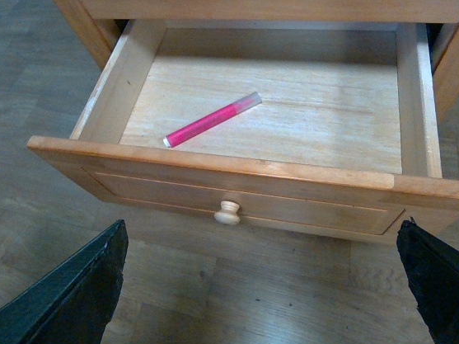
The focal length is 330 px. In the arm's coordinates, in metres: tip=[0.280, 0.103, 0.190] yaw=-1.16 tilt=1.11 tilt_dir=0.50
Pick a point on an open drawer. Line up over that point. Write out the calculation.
Open drawer: at (254, 175)
Where the gripper would land: (289, 342)
Offset right in the image: about -0.012 m
Offset up in the image: about 0.090 m
Image right, in the arm's axes = (cos(yaw), sin(yaw)) = (cos(-1.16), sin(-1.16)) = (0.399, -0.917)
Image up, in the arm's axes = (-sin(yaw), cos(yaw)) = (0.917, 0.399)
Move = offset right * image right + offset up * image up = -0.012 * (0.399, -0.917) + 0.090 * (0.917, 0.399) = (0.078, 0.047) m
Goal = tip + move = (0.280, 0.103) + (0.078, 0.047) = (0.358, 0.150) m
Length of the move = sqrt(0.078^2 + 0.047^2) = 0.091 m
Lined up before moving (within 0.02 m)? 0.091 >= 0.02, so no
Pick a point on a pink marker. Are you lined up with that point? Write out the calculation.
Pink marker: at (211, 120)
Where the gripper would land: (289, 342)
Offset right in the image: about -0.069 m
Offset up in the image: about 0.218 m
Image right, in the arm's axes = (cos(yaw), sin(yaw)) = (cos(-1.16), sin(-1.16)) = (0.399, -0.917)
Image up, in the arm's axes = (-sin(yaw), cos(yaw)) = (0.917, 0.399)
Move = offset right * image right + offset up * image up = -0.069 * (0.399, -0.917) + 0.218 * (0.917, 0.399) = (0.172, 0.150) m
Goal = tip + move = (0.280, 0.103) + (0.172, 0.150) = (0.452, 0.253) m
Length of the move = sqrt(0.172^2 + 0.150^2) = 0.228 m
Lined up (within 0.02 m)? 0.228 >= 0.02, so no
